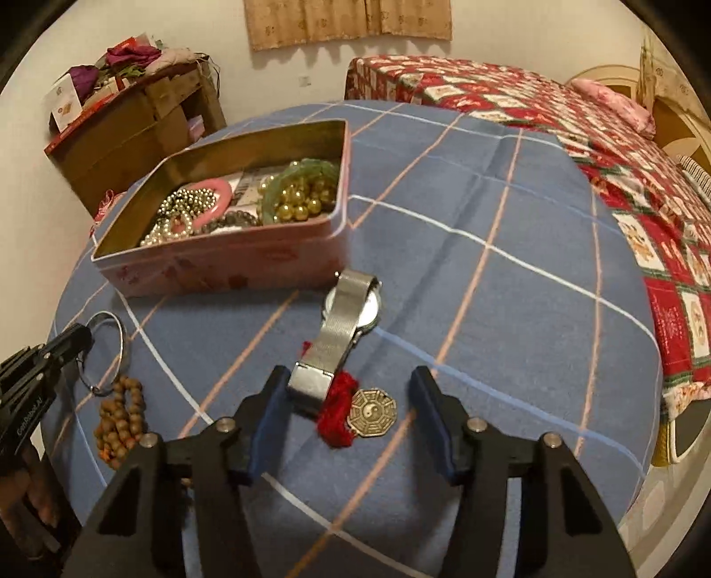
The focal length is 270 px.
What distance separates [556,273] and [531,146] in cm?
17.1

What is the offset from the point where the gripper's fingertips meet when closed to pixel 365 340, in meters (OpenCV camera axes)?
(0.008, -0.017, 0.009)

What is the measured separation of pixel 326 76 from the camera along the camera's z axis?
5.120 feet

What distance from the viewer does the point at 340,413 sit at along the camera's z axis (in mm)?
108

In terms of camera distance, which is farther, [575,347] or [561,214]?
[561,214]

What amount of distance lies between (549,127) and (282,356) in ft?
1.64

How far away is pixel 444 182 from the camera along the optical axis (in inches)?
8.20

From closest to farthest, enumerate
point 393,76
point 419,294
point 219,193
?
point 419,294 < point 219,193 < point 393,76

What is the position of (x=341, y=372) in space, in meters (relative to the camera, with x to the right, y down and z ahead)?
(-0.003, 0.031, 0.122)

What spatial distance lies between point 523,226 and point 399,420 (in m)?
0.17

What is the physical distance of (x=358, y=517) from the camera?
89 millimetres

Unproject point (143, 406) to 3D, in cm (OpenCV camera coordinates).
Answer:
(-12.5, 6.4, 12.4)

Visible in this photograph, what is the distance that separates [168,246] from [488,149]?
0.30m

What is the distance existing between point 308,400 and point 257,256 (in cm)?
7.8

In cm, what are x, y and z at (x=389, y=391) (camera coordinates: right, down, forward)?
(2.0, 4.1, 12.2)

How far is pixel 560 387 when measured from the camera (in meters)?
0.11

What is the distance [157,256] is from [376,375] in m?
0.14

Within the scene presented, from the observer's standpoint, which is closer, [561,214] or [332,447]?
[332,447]

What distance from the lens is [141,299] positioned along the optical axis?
0.17m

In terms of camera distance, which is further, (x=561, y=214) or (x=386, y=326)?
(x=561, y=214)

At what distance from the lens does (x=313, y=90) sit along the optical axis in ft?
5.43

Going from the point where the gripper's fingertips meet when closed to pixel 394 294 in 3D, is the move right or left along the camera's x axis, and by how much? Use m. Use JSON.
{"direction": "right", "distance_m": 0.026}

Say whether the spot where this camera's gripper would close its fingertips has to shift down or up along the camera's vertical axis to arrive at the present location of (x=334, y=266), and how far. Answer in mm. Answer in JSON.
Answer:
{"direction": "up", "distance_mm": 56}

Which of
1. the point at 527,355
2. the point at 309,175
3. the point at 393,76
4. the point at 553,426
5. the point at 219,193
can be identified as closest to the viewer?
the point at 553,426

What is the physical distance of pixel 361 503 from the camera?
0.305ft

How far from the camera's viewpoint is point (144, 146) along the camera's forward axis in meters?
0.74

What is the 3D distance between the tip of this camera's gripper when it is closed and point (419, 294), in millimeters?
62
